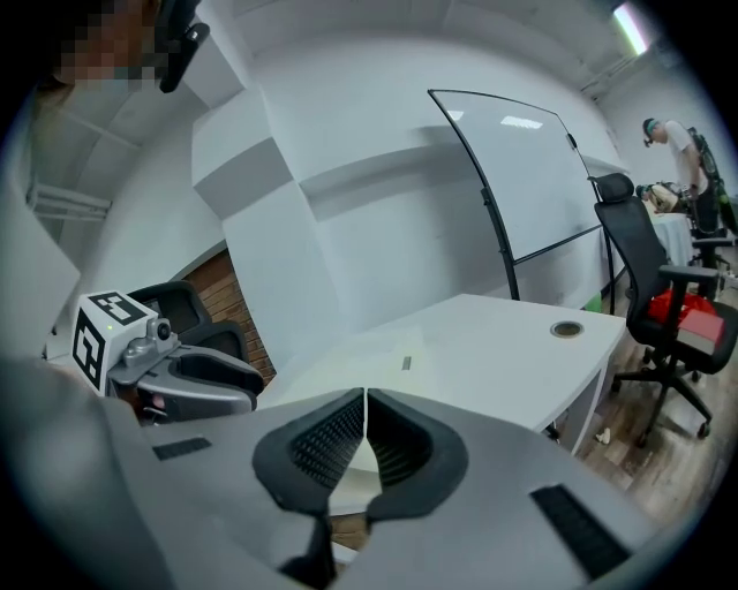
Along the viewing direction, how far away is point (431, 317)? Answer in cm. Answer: 58.0
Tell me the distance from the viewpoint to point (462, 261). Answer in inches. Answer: 34.2
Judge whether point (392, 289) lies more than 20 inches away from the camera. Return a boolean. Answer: True
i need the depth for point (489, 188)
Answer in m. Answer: 0.535
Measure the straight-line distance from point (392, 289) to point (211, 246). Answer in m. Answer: 0.964
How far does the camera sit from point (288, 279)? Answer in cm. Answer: 67.4
